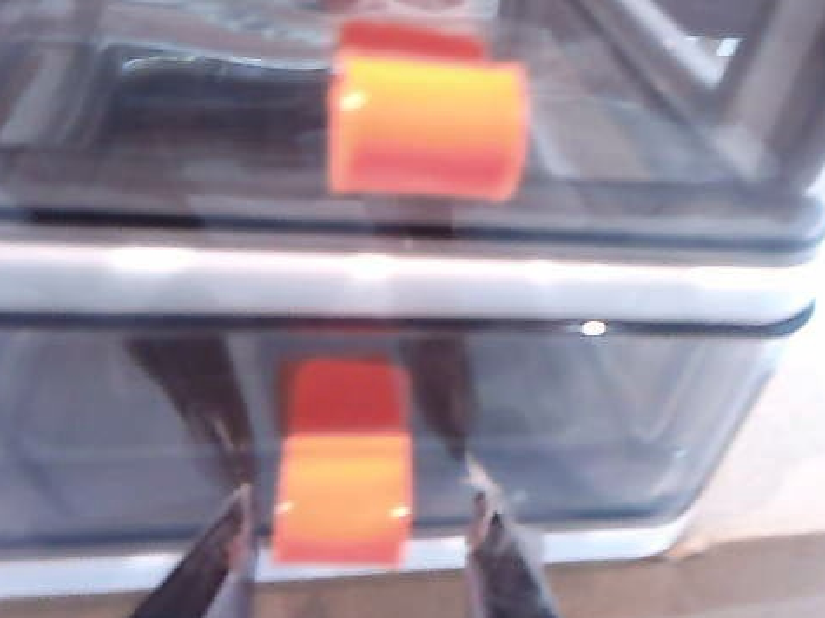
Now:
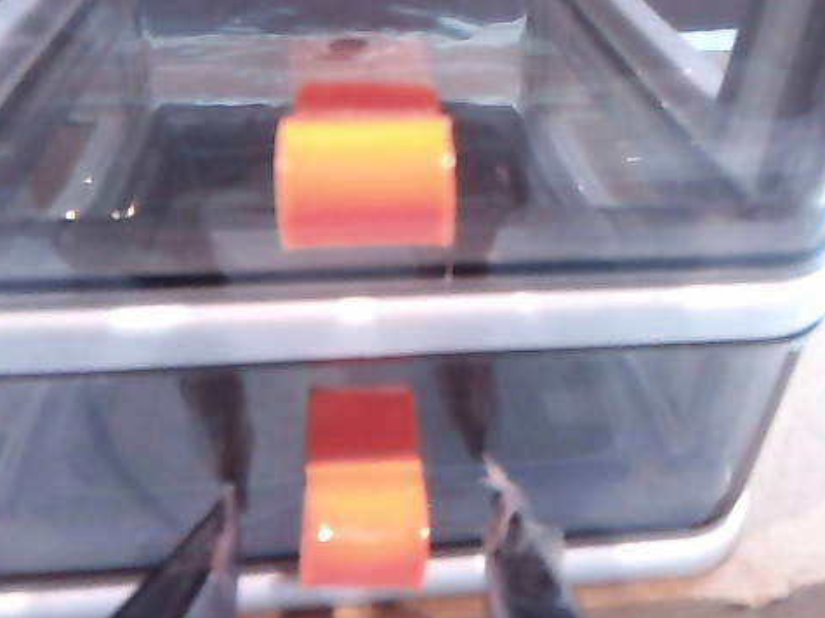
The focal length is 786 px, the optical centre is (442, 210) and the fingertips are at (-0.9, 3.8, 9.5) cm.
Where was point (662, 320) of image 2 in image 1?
[669, 297]
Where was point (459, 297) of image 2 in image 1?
[473, 261]
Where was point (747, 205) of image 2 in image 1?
[747, 191]
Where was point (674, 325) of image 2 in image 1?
[677, 302]
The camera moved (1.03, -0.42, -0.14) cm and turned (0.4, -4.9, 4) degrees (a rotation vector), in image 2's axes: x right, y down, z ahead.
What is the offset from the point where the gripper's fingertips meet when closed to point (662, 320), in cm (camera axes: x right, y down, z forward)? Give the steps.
In image 1: (669, 297)
Lens distortion: small
Corrected for the turn = (669, 297) rotated by (-0.4, 4.9, -4) degrees = (750, 286)
Disparity in x = 750 − 662 = 88 px
Pixels from centre = 750 − 442 = 308 px
Depth = (focal length × move right − pixels from centre × move ahead) / disparity = (786 × 1.03 − 308 × (-0.14)) / 88 = (809.58 − (-43.12)) / 88 = 852.7 / 88 = 9.7 cm
Right of the camera = (x − centre x) × depth / focal length = (662 − 442) × 9.7 / 786 = 2.7 cm
Down from the camera = (y − centre y) × depth / focal length = (320 − 210) × 9.7 / 786 = 1.4 cm
Offset = (right, down, depth) − fingertips = (2.7, 1.4, 9.7) − (-0.9, 3.8, 9.5) = (3.6, -2.4, 0.2) cm
Between the fingers? no
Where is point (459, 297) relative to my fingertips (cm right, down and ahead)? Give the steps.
In image 1: (473, 261)
Lens distortion: small
Corrected for the turn = (473, 261) rotated by (-0.4, 4.9, -4) degrees = (544, 262)
Disparity in x = 544 − 459 = 85 px
Pixels from centre = 544 − 442 = 102 px
Depth = (focal length × move right − pixels from centre × move ahead) / disparity = (786 × 1.03 − 102 × (-0.14)) / 85 = (809.58 − (-14.28)) / 85 = 823.86 / 85 = 9.7 cm
Right of the camera = (x − centre x) × depth / focal length = (459 − 442) × 9.7 / 786 = 0.2 cm
Down from the camera = (y − centre y) × depth / focal length = (297 − 210) × 9.7 / 786 = 1.1 cm
Offset = (right, down, depth) − fingertips = (0.2, 1.1, 9.7) − (-0.9, 3.8, 9.5) = (1.1, -2.7, 0.2) cm
Between the fingers? no
